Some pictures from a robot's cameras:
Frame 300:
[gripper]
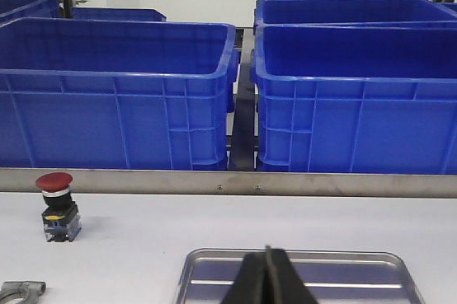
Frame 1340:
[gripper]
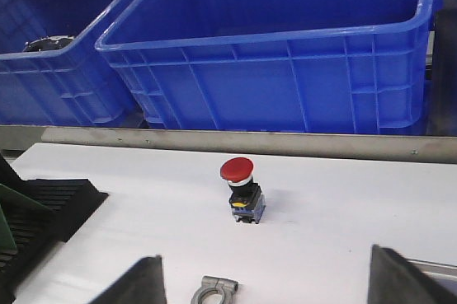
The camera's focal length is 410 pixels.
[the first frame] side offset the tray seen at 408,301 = right: 140 mm
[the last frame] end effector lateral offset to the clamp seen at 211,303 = left: 51 mm
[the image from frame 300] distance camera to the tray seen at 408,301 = 394 mm
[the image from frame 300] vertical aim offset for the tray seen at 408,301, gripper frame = down: 185 mm
